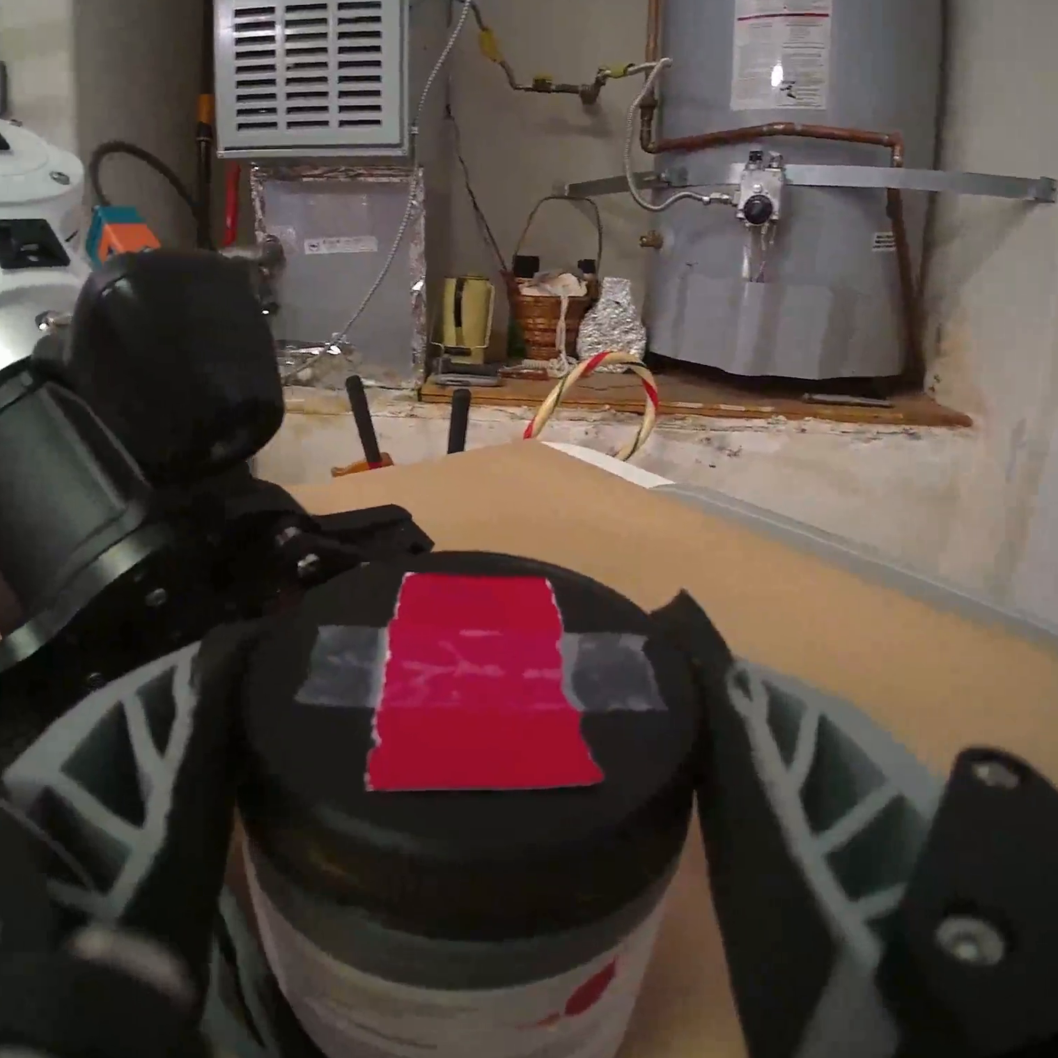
Side to side, the width of the lid near (467,836) is about 5.9 centimetres.
